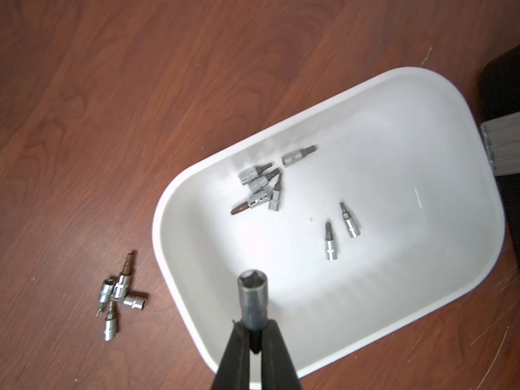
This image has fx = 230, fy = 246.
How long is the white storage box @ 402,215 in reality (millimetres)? 251 mm.
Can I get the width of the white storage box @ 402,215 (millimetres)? 167 mm.
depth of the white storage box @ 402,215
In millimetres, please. 236 mm.
